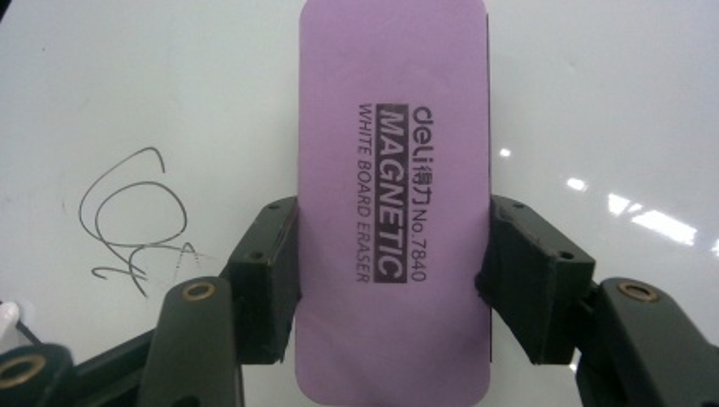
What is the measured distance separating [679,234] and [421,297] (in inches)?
3.66

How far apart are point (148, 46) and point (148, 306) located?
0.12 metres

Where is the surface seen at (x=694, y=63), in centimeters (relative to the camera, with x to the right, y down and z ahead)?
(11.3, -4.7, 12.4)

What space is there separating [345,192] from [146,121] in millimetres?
125

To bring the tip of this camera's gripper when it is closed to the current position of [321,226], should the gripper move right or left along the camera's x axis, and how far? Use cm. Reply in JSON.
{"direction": "left", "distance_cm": 1.8}

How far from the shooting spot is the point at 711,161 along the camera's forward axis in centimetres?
11.8

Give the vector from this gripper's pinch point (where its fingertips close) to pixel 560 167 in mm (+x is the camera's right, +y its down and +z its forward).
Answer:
(61, -19, 15)

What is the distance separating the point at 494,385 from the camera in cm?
11.7

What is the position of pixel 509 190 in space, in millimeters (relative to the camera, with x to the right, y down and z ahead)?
(53, -4, 130)

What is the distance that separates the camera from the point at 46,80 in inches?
7.41

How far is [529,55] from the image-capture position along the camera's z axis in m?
0.14

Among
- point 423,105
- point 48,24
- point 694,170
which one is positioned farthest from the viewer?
point 48,24

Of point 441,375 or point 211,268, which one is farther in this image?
point 211,268

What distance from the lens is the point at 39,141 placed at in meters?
0.18

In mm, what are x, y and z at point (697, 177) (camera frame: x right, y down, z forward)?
(110, -8, 119)

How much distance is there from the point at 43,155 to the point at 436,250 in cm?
20.0

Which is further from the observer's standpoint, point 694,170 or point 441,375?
point 694,170

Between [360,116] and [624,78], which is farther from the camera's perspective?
[624,78]

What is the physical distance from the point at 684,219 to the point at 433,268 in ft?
0.30

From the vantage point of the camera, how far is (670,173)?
12.1cm

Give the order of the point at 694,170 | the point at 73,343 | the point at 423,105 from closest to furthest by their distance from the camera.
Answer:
1. the point at 423,105
2. the point at 694,170
3. the point at 73,343

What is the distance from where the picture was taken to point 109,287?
0.516 feet

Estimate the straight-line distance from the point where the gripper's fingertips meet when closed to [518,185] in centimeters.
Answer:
5.2

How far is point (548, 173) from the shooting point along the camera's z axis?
5.01 inches

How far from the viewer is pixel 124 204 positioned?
162 millimetres

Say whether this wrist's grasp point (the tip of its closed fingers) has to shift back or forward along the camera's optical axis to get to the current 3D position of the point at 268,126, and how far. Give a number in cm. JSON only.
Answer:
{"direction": "forward", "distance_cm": 3.7}
